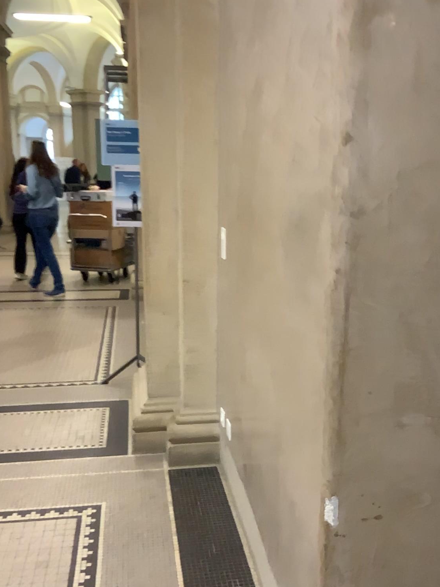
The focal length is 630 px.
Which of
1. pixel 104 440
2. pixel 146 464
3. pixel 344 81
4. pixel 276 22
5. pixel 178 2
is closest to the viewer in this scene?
pixel 344 81

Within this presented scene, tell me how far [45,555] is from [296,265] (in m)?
1.63

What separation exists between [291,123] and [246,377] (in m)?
1.05

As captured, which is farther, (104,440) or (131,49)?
(104,440)

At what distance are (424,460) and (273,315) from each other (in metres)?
0.71

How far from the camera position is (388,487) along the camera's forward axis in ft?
4.68

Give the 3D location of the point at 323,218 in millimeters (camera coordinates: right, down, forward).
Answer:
(231, -168, 1419)

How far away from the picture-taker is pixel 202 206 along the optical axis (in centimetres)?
313

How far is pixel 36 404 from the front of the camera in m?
4.08

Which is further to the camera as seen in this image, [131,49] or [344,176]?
[131,49]

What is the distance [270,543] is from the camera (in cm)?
203

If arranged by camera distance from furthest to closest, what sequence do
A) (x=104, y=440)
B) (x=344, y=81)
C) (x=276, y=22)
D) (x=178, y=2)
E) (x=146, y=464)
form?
1. (x=104, y=440)
2. (x=146, y=464)
3. (x=178, y=2)
4. (x=276, y=22)
5. (x=344, y=81)

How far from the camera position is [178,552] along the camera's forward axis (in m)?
2.49

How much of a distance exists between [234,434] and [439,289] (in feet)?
5.09

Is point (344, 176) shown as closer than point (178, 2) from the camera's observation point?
Yes

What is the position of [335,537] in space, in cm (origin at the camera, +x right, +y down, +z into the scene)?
(27, 57, 146)

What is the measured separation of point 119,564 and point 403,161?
1.88 metres

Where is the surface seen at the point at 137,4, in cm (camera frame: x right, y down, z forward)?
(-39, -137, 307)

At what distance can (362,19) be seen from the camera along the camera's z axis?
1250 mm

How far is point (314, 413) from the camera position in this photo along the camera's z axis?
1.51 meters

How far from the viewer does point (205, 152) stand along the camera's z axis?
10.0ft

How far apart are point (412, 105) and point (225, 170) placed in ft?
4.85

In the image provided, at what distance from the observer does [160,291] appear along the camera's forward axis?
327 centimetres
